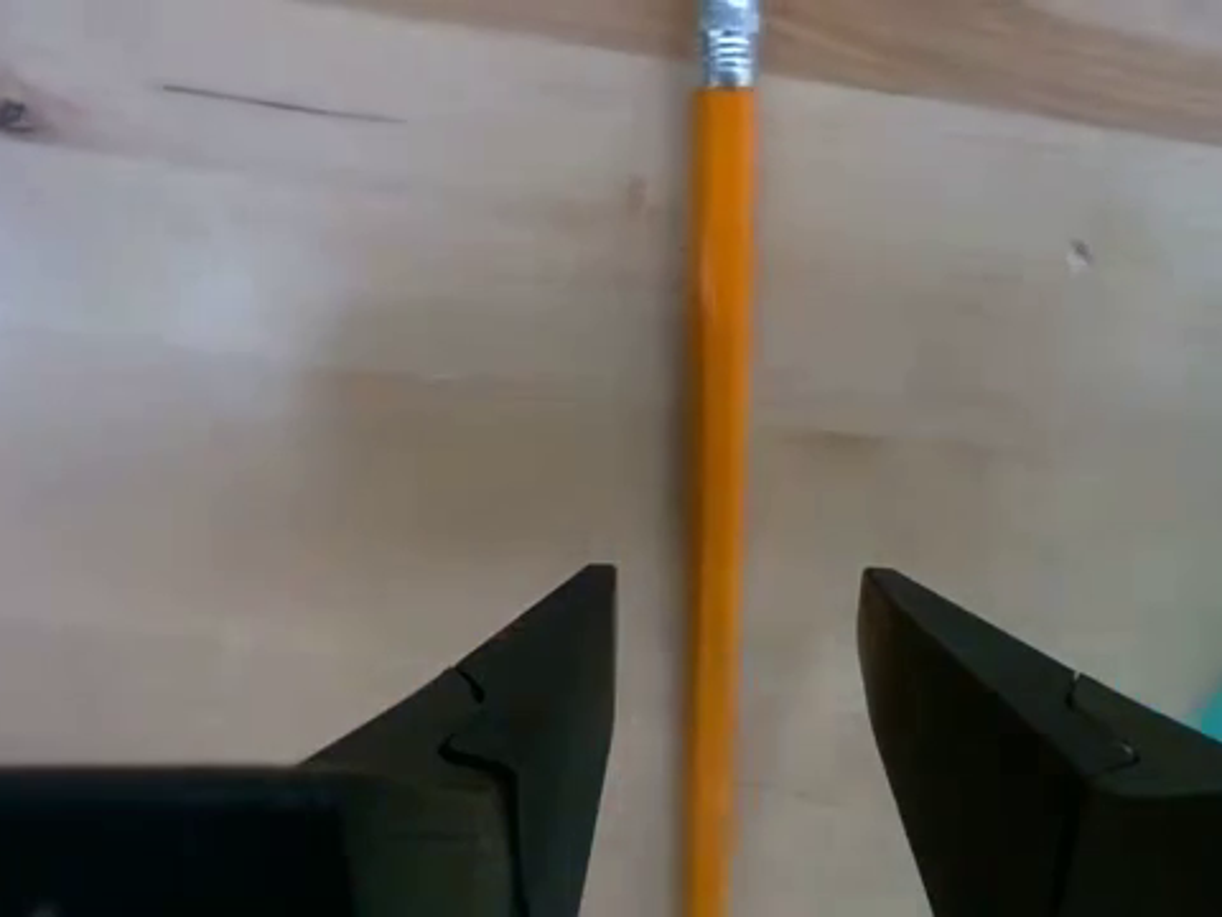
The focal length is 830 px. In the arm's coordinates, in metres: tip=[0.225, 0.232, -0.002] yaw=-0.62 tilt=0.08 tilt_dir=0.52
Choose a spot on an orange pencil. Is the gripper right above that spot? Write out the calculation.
Orange pencil: pixel (719, 383)
Going straight down, the gripper lands at: (746, 581)
Offset right in the image ≈ -0.005 m
Offset up in the image ≈ 0.029 m
Image right, in the arm's axes = (cos(yaw), sin(yaw)) = (cos(-0.62), sin(-0.62)) = (0.814, -0.581)
Image up, in the arm's axes = (-sin(yaw), cos(yaw)) = (0.581, 0.814)
Move = offset right * image right + offset up * image up = -0.005 * (0.814, -0.581) + 0.029 * (0.581, 0.814) = (0.013, 0.027) m
Target = tip + move = (0.225, 0.232) + (0.013, 0.027) = (0.238, 0.259) m
Distance to move = sqrt(0.013^2 + 0.027^2) = 0.030 m
Lined up (within 0.02 m)? 0.030 >= 0.02, so no
